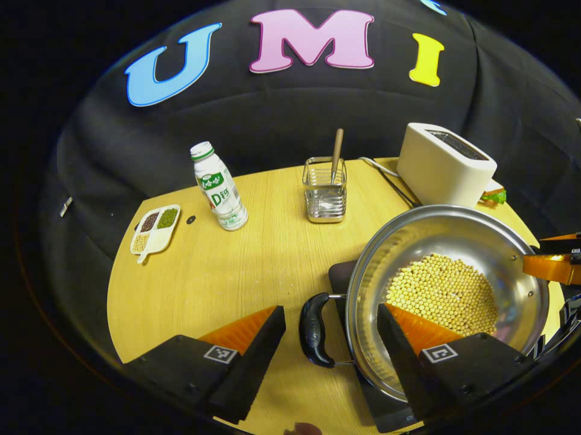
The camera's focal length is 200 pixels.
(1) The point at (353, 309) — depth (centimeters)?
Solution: 12.9cm.
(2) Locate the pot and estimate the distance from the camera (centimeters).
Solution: (449, 296), 16.1cm
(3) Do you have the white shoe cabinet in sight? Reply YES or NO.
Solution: NO.
